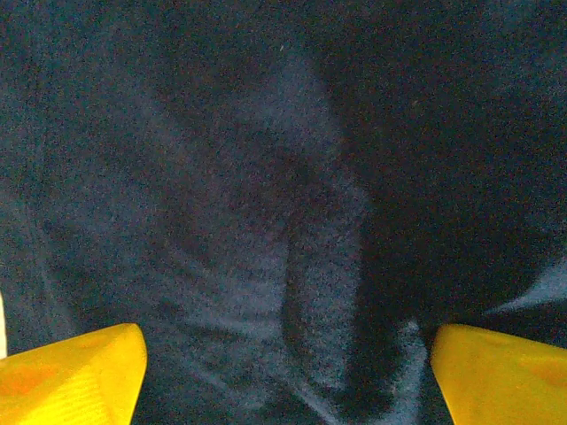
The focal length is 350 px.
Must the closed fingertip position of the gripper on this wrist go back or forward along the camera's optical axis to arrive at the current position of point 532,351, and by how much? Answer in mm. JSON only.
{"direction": "back", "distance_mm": 21}

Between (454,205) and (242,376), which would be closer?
(454,205)

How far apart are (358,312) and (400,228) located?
2.6 cm

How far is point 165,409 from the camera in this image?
0.125 meters

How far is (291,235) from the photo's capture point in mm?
93

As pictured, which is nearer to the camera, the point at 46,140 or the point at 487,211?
the point at 487,211

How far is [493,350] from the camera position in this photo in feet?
0.237

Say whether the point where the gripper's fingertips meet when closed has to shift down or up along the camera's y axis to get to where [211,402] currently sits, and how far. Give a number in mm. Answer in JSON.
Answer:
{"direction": "down", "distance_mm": 30}

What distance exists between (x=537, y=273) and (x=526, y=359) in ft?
0.066

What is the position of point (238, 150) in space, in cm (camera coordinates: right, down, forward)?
(-1.2, -1.6, 9.0)

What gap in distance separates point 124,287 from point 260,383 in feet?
0.175

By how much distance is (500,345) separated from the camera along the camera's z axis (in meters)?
0.074

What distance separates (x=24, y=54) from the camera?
0.101 m

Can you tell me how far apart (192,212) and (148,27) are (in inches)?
1.94

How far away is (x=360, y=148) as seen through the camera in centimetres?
8.2

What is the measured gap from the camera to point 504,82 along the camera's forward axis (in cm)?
7.1

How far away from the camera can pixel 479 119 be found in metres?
0.074

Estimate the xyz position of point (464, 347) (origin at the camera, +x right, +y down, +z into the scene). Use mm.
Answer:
(41, 31, 79)

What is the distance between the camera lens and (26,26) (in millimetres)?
98

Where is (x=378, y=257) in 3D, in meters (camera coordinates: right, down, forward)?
(0.024, 0.011, 0.088)

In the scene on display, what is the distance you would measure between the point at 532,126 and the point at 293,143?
51 millimetres

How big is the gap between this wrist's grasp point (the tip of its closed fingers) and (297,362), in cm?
1.3

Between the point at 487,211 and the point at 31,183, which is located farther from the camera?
the point at 31,183

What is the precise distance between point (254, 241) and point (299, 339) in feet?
0.103

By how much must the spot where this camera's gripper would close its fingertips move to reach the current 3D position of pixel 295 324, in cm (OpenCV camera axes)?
(0.2, -0.3, 0.5)
